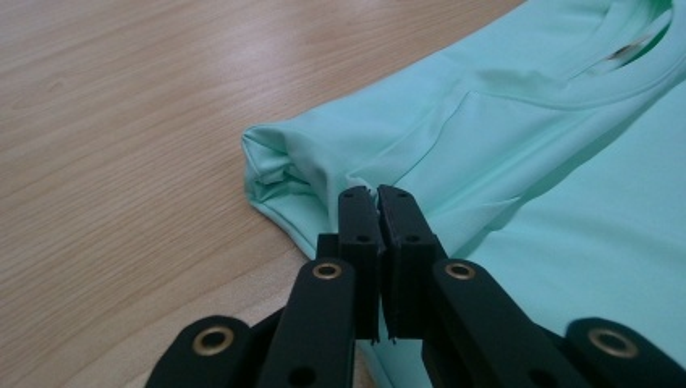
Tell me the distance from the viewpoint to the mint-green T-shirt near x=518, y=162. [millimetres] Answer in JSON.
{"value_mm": 134}
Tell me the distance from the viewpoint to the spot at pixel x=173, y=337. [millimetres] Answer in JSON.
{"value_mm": 117}
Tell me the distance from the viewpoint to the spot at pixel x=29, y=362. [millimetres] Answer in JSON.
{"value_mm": 117}
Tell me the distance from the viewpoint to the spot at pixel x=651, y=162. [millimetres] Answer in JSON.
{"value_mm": 135}
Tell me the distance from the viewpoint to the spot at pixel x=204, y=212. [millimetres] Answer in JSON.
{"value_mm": 145}
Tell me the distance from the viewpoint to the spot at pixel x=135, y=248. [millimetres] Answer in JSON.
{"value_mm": 138}
